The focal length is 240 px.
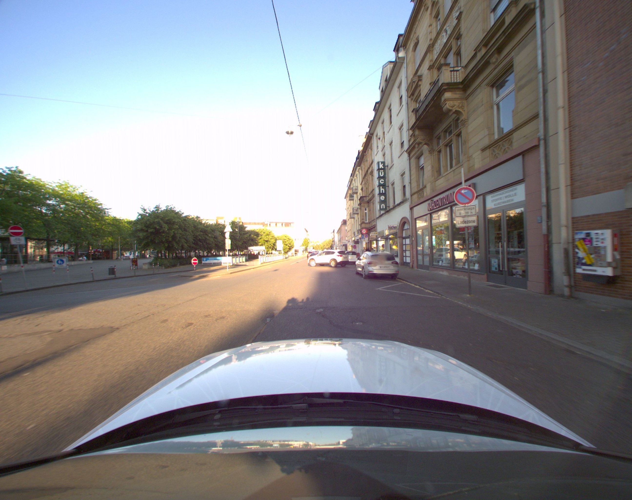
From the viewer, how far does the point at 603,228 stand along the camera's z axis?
5341mm

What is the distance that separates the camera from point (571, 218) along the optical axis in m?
6.28

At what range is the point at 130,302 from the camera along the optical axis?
25.5 feet

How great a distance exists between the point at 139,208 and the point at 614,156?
34.0 metres

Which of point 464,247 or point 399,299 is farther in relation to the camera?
point 464,247

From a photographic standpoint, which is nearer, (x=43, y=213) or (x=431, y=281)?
(x=431, y=281)

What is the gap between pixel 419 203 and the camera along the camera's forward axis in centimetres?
1596

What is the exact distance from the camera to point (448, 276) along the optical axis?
1181 centimetres

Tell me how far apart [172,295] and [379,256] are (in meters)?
9.30

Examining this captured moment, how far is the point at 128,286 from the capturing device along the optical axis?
13.7 m

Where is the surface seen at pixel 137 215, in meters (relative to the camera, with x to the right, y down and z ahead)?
(-20.92, -3.72, 27.09)

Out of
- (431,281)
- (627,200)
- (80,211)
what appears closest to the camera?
(627,200)

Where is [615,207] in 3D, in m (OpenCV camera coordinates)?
(6.69, -0.92, 5.36)

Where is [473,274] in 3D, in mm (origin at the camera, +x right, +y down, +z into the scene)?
(6745, 1122, 10451)

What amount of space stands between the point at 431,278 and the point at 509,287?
3637mm

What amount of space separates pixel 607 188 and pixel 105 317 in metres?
12.4

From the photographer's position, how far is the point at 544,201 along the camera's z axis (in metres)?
6.91

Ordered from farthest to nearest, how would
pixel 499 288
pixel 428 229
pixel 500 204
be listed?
1. pixel 428 229
2. pixel 500 204
3. pixel 499 288

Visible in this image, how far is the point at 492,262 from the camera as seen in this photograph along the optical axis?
951 cm

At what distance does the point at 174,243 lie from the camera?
27.3 meters

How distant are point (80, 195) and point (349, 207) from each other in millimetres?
53120

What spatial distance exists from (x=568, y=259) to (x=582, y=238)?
0.90 m

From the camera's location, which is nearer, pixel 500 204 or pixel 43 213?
pixel 500 204
